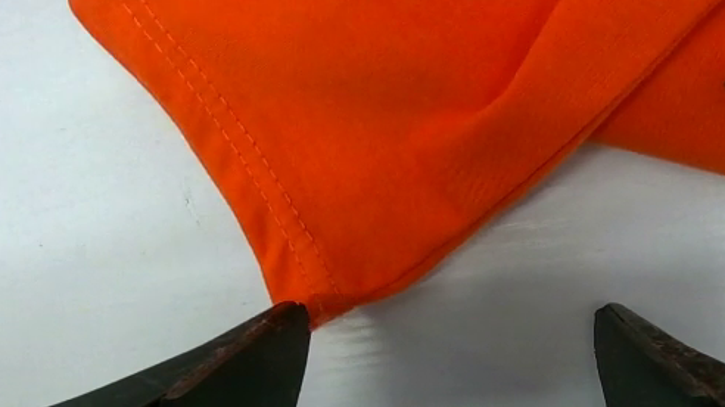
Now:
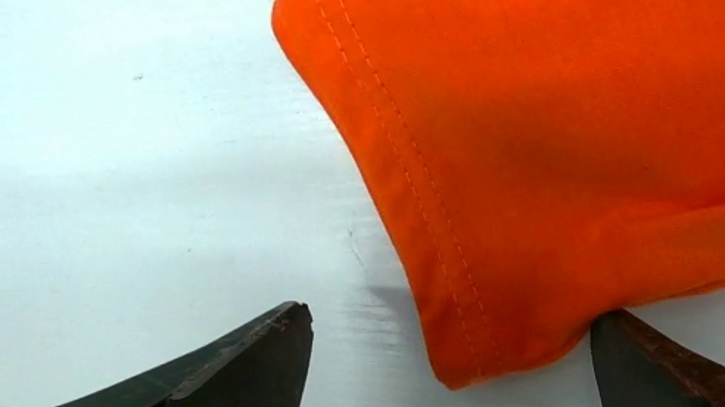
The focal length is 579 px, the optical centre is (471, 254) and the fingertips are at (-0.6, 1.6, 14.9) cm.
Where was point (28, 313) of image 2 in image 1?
out of view
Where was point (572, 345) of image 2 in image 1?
[418, 274]
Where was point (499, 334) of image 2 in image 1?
[336, 272]
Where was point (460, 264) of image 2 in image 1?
[290, 212]
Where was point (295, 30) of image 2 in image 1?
[88, 3]
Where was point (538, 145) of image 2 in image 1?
[332, 78]
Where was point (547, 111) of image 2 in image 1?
[329, 42]
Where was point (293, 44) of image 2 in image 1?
[90, 17]
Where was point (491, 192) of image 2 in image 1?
[303, 135]
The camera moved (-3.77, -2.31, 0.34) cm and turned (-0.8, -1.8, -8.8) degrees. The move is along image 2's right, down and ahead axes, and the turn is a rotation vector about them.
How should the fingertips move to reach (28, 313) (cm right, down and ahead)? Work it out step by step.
Match in image 1: out of view, so can't triangulate
Depth by eye ≈ 20.7 cm
Right of the camera ≈ -16.1 cm
Down from the camera ≈ 2.1 cm
Offset = (right, down, depth) - fingertips = (-16.1, 2.1, 20.7) - (-0.6, 1.6, 14.9) = (-15.5, 0.5, 5.8) cm
Between the fingers? no
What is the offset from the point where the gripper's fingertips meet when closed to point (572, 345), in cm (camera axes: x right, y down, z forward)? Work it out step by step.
Match in image 1: (418, 274)
Lens distortion: small
Without the rotation = (418, 274) rotated by (0.8, 1.8, 8.8) degrees = (434, 259)
Disparity in x = 434 - 572 = -138 px
Pixels from centre = 434 - 471 = -37 px
Depth = (focal length * move right - pixels from centre * move ahead) / disparity = (579 * (-3.77) - (-37) * 0.34) / (-138) = (-2182.83 - (-12.58)) / (-138) = -2170.25 / (-138) = 15.7 cm
Right of the camera = (x - centre x) * depth / focal length = (572 - 471) * 15.7 / 579 = 2.7 cm
Down from the camera = (y - centre y) * depth / focal length = (345 - 254) * 15.7 / 579 = 2.5 cm
Offset = (right, down, depth) - fingertips = (2.7, 2.5, 15.7) - (-0.6, 1.6, 14.9) = (3.3, 0.9, 0.8) cm
Between the fingers? maybe
